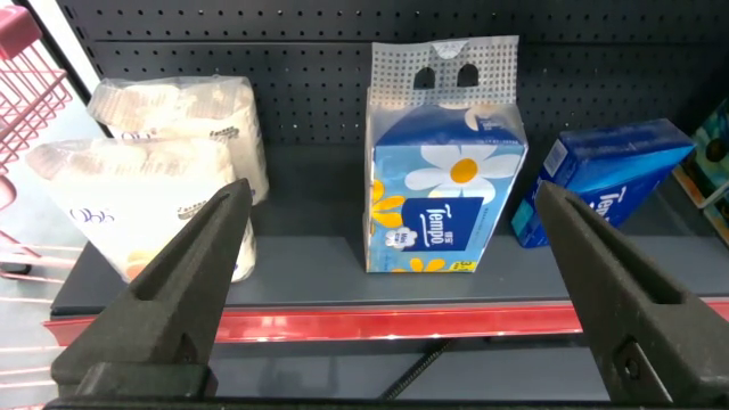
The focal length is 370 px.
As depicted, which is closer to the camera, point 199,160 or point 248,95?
point 199,160

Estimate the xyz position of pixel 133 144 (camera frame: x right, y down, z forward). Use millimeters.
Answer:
(-227, -61, 373)

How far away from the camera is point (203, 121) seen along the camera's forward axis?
1.375ft

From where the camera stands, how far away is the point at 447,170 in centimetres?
33.4

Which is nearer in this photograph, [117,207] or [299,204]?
[117,207]

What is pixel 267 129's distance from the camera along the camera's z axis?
1.964 feet

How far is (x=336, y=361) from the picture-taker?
0.782m

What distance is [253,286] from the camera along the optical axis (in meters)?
0.446

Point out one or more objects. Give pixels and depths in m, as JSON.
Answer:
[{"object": "multipack", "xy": [444, 216], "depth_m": 0.380}]

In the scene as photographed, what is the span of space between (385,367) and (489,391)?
21.1cm

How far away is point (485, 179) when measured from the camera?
343 mm

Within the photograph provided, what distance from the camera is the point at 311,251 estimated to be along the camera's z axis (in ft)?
1.579

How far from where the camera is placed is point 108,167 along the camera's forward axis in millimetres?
347

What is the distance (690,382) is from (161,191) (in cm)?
36.6

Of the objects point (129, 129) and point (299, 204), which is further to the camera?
point (299, 204)

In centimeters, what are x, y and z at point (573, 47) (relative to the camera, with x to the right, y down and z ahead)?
(29.6, -22.1, 52.1)

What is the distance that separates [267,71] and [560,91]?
0.441m

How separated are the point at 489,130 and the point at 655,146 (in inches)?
8.54
